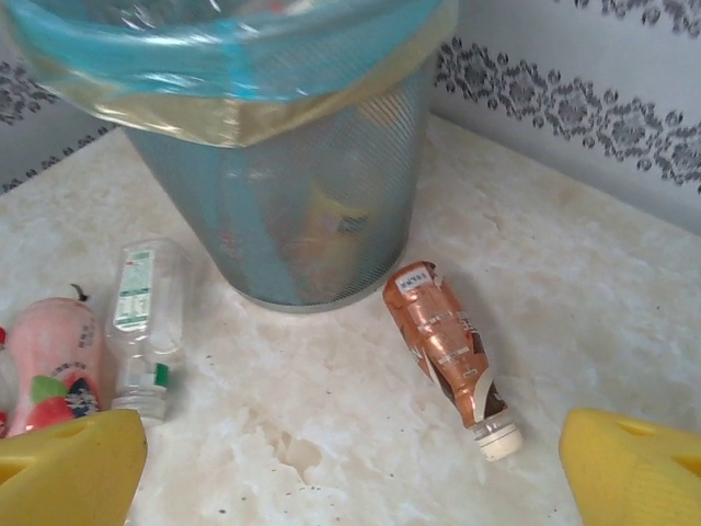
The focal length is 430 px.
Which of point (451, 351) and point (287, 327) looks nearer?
point (451, 351)

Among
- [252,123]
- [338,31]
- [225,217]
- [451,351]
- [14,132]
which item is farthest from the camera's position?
[14,132]

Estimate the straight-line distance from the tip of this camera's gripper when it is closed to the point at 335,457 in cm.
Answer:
27.7

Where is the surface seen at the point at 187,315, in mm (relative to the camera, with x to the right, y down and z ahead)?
(-161, 47, 425)

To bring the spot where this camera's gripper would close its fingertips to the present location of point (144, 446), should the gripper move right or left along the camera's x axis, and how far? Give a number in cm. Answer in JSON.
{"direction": "left", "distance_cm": 4.5}

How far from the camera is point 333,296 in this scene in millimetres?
400

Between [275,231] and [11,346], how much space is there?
25.1 centimetres

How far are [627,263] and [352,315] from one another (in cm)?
28.2

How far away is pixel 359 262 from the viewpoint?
1.223 feet

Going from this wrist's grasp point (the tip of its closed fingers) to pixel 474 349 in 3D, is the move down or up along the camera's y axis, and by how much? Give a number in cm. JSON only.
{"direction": "down", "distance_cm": 2.9}

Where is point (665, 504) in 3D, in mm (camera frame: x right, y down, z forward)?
(48, 36, 65)

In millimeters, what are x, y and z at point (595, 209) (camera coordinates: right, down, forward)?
(270, -64, 472)

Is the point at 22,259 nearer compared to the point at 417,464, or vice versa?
the point at 417,464

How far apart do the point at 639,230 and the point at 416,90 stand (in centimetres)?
33.1

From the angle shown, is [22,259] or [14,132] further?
[14,132]

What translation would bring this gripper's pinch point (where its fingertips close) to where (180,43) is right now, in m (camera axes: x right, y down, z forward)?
(-0.072, -0.129, 0.085)

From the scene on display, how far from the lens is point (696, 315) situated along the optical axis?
15.52 inches

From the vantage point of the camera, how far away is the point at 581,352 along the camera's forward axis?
38.1 cm

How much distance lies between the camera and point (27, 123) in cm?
59.1

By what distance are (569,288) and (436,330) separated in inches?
6.52

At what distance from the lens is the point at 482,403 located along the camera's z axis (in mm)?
327

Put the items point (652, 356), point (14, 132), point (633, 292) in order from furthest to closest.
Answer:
point (14, 132), point (633, 292), point (652, 356)

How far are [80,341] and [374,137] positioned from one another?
302mm

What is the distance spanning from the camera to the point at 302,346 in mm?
402

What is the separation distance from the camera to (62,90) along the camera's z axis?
0.702 ft

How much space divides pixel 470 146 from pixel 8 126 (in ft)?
2.021

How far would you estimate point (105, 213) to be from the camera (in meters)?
0.518
